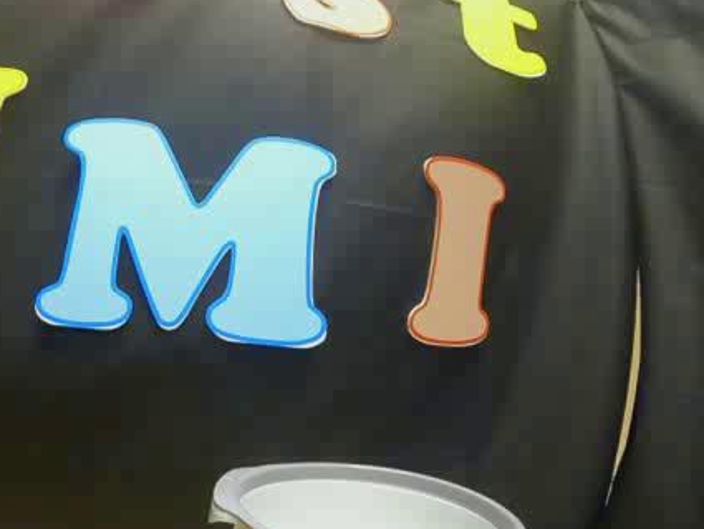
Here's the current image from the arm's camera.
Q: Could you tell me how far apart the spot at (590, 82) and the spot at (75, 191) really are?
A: Around 727 mm
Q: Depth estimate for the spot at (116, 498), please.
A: Around 431 mm
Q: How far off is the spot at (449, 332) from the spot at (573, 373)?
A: Around 210 mm
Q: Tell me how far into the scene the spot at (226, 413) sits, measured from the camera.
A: Around 486 mm
